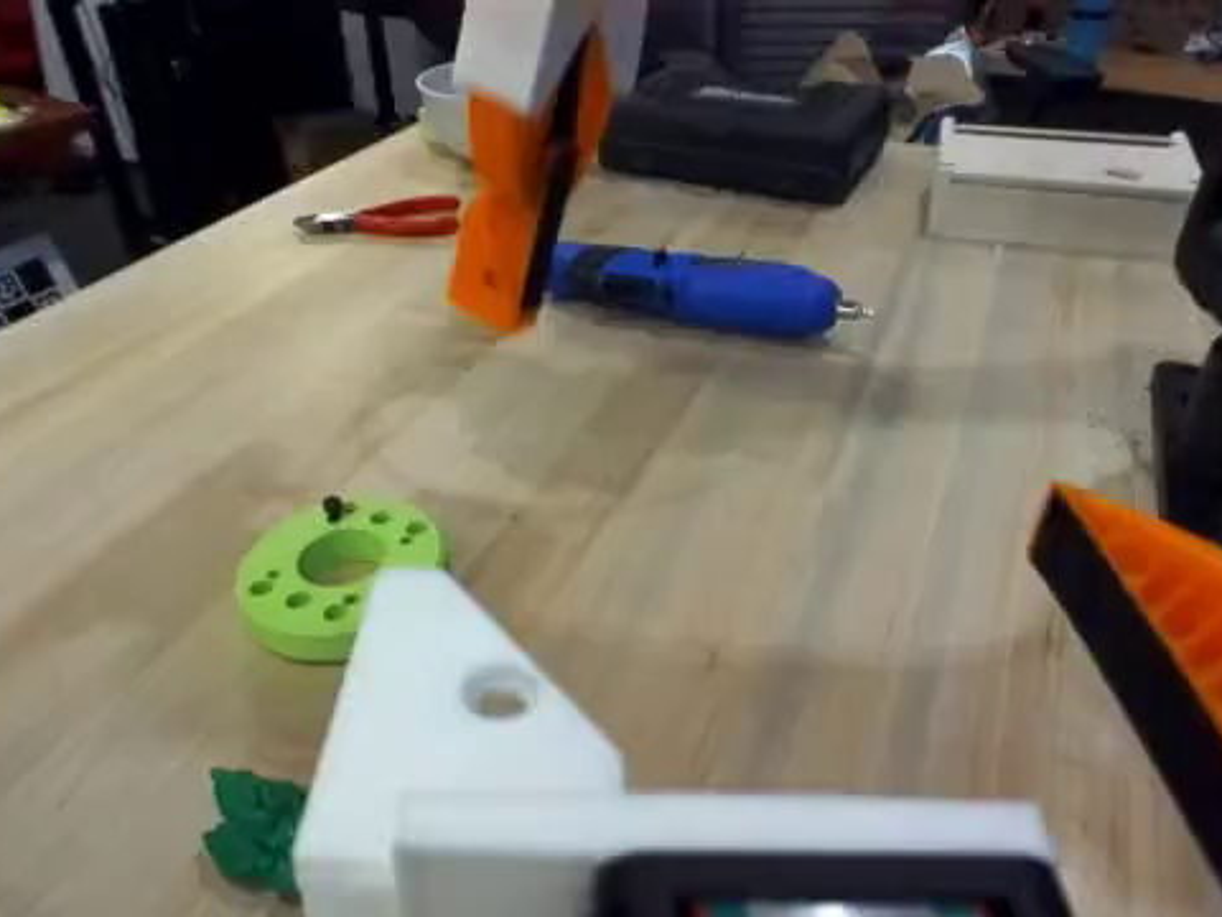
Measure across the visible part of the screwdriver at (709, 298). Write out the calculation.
Physical span: about 4.3 cm
Endpoints: (707, 326), (714, 257)
Span in pixels = sqrt((714 - 707)^2 + (326 - 257)^2) = 69 px
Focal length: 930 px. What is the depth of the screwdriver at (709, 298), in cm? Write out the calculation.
Distance = focal length * physical span / span in pixels = 930 * 4.3 / 69 = 58.0 cm
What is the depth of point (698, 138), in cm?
79.5
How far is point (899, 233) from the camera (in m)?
0.734
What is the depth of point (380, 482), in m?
0.479
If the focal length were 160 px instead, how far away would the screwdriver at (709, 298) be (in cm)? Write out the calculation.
Distance = focal length * physical span / span in pixels = 160 * 4.3 / 69 = 10.0 cm
